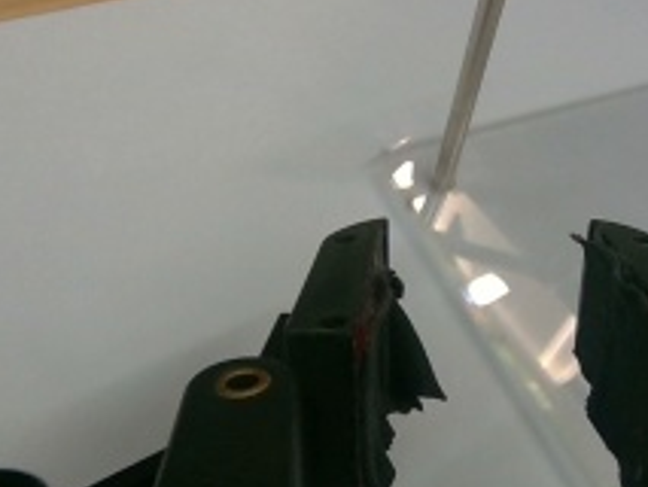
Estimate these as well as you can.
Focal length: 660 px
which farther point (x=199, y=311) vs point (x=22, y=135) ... point (x=22, y=135)
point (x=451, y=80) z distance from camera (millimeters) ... 231
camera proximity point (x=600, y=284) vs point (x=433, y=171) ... point (x=600, y=284)
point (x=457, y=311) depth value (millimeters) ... 173
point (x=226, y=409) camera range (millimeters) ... 68
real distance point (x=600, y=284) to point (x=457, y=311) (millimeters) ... 85
